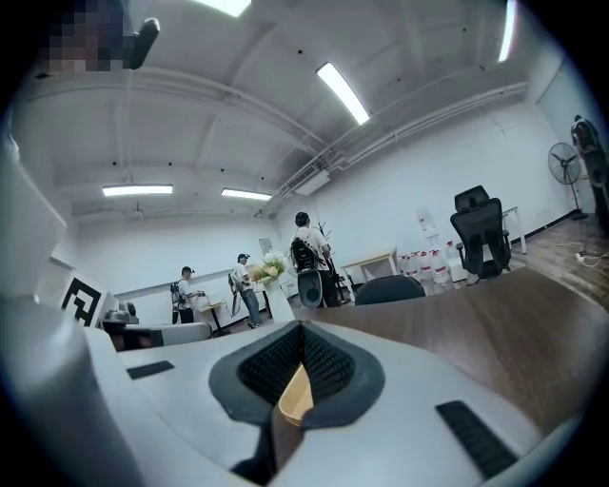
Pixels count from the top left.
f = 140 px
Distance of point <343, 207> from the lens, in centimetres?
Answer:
Its depth is about 335.3 cm.
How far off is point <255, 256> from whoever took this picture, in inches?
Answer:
That's 157.5 in.
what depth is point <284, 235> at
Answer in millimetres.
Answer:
It's about 4842 mm away.
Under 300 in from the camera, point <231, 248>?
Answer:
yep
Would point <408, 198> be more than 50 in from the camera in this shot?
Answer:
yep
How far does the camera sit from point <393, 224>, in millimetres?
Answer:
Its depth is about 2649 mm.
